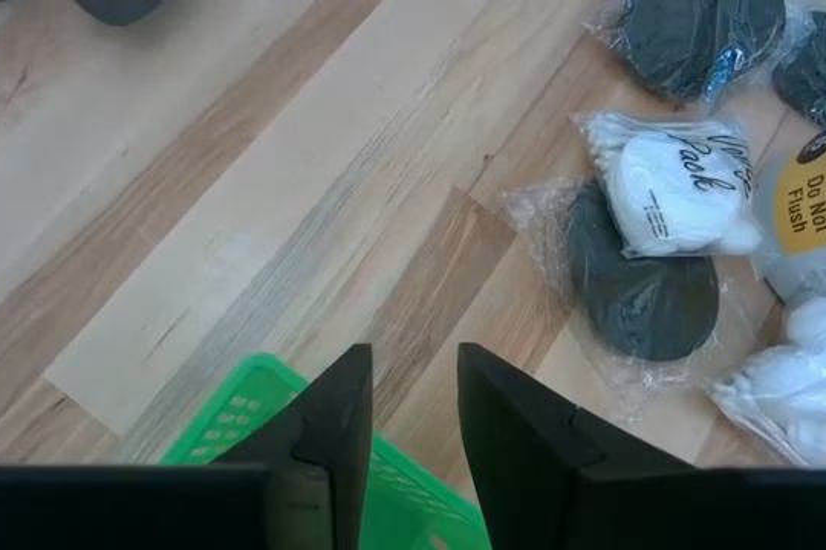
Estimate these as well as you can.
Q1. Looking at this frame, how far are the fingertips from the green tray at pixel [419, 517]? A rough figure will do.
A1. ~13cm

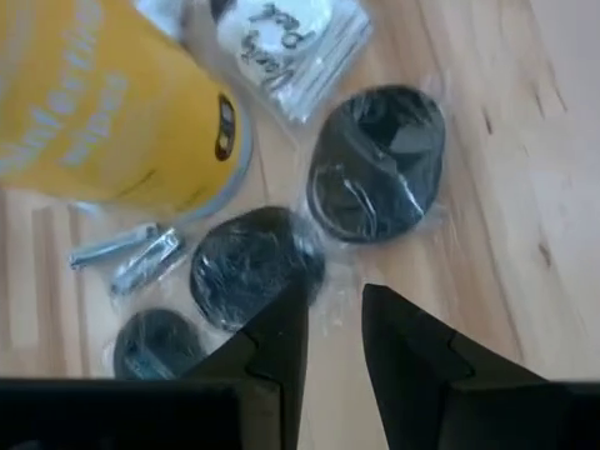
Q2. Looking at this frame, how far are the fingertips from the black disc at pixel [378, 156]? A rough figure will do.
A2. ~13cm

